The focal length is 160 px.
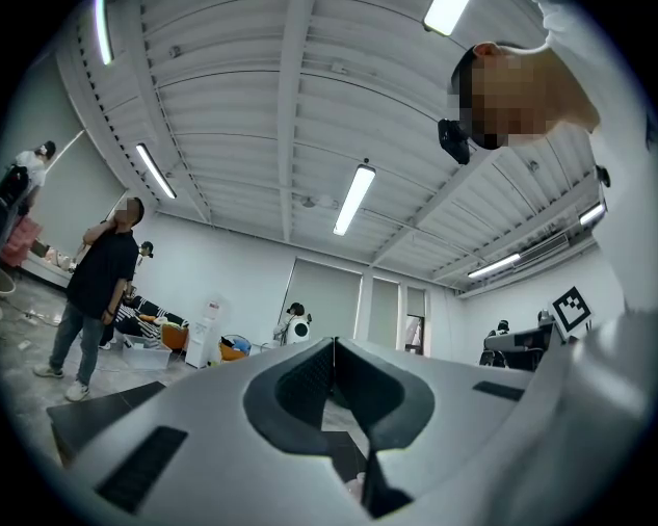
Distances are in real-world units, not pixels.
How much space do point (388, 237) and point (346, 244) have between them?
0.856 m

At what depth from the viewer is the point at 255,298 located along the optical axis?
110.60 inches

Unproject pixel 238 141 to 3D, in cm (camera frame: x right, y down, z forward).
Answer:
(-110.5, -147.5, 148.0)

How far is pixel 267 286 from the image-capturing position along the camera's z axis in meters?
2.963

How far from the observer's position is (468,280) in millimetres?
3449

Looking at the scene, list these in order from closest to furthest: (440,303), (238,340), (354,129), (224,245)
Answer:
(354,129)
(238,340)
(224,245)
(440,303)

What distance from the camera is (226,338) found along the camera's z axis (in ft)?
7.443

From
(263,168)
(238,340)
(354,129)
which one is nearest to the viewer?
(354,129)

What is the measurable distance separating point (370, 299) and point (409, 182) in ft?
7.986

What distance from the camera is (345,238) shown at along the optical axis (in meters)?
3.023

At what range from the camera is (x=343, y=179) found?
6.021 feet

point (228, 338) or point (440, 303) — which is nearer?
point (228, 338)

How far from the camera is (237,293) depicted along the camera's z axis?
108.50 inches

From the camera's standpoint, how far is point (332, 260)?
3518 millimetres

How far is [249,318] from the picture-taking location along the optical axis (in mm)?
2647

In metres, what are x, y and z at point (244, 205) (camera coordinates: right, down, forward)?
(-1.537, -1.053, 2.581)

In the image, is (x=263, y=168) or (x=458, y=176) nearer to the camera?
(x=458, y=176)

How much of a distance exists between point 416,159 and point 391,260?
2352 mm

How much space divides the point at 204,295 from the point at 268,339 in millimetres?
1526

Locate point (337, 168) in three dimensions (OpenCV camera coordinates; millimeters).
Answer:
(97, -1126, 1711)

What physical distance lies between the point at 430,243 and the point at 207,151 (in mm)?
3909

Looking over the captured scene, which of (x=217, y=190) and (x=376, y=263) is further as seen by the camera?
(x=376, y=263)

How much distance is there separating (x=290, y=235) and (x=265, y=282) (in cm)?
107.2
